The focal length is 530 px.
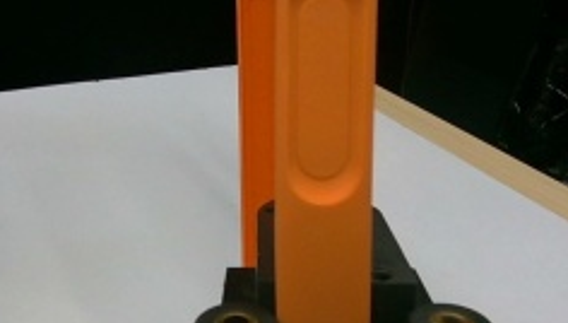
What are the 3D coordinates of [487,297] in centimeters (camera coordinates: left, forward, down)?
(-12.6, 32.0, 8.4)

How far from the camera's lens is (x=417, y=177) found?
44.4 centimetres

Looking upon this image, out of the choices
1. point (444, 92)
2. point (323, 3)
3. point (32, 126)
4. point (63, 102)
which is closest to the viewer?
point (323, 3)

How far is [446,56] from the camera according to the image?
1.726 m

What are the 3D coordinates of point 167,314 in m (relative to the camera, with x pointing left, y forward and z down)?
(0.063, 0.276, 0.083)

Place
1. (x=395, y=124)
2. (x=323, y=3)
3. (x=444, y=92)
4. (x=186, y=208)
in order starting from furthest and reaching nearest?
(x=444, y=92) → (x=395, y=124) → (x=186, y=208) → (x=323, y=3)

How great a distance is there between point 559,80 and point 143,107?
1736mm

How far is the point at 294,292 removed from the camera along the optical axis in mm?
71

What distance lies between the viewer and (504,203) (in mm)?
422

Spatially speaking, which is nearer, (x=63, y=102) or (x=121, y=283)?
(x=121, y=283)

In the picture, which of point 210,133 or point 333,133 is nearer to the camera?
point 333,133

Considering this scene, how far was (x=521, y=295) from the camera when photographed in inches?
12.79

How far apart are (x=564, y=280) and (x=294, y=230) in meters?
0.337

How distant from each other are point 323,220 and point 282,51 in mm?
22

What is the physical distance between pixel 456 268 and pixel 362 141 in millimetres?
299

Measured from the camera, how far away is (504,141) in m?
1.786

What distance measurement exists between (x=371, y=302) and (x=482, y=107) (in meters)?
1.729

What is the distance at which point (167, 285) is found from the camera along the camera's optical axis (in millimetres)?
294

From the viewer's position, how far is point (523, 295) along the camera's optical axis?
0.325 meters

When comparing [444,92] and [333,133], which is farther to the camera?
[444,92]

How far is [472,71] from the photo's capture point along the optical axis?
1.675 meters

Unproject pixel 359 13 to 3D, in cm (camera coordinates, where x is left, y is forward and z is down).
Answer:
(-0.9, 6.6, -1.8)
